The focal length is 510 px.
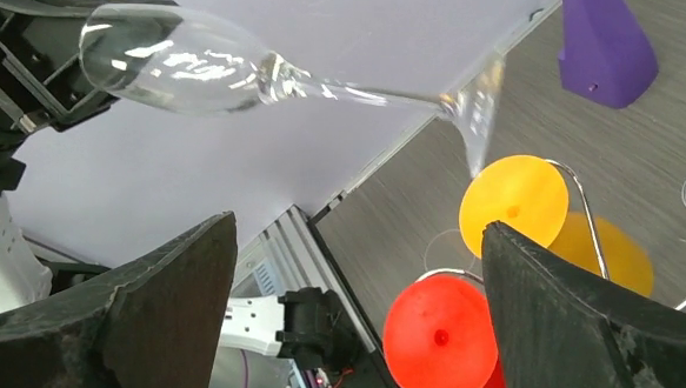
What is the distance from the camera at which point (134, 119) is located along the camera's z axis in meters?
0.75

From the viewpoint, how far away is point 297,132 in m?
0.88

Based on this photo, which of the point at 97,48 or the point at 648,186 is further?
the point at 648,186

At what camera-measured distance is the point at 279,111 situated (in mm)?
838

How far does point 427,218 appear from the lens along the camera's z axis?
782 mm

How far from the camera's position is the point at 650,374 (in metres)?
0.06

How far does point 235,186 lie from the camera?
0.89 meters

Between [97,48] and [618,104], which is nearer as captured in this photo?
[97,48]

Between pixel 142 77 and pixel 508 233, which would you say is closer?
pixel 508 233

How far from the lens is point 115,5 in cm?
27.7

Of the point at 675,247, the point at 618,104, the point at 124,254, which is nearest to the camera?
the point at 675,247

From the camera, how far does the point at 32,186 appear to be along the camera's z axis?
75.3 cm

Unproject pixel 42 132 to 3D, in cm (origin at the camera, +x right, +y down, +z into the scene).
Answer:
(-41.4, -8.6, 71.5)

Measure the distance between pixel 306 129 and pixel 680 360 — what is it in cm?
84.1

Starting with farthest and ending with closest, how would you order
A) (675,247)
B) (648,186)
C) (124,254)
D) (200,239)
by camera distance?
(124,254), (648,186), (675,247), (200,239)

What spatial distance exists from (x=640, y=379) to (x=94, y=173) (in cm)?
82.7

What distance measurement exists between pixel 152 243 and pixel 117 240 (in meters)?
0.06

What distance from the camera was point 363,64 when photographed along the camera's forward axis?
0.85 m

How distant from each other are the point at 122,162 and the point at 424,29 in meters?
0.53

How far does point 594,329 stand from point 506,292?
0.05m

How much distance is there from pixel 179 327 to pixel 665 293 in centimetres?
59.4

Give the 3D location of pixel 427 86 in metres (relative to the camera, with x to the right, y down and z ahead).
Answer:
(0.157, -0.200, 0.928)

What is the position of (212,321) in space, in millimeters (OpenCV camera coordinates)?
(-33, 32, 132)
